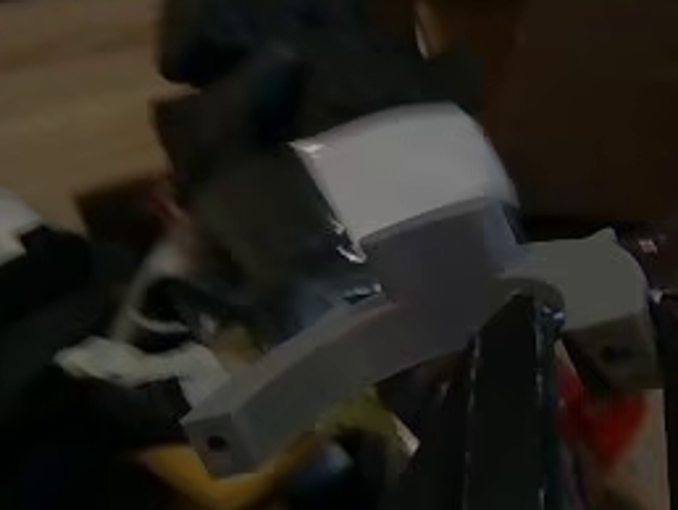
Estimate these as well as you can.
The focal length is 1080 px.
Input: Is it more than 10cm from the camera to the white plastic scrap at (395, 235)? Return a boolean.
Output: true
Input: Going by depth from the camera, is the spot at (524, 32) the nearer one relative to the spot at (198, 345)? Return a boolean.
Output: false
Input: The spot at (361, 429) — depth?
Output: about 25.3cm
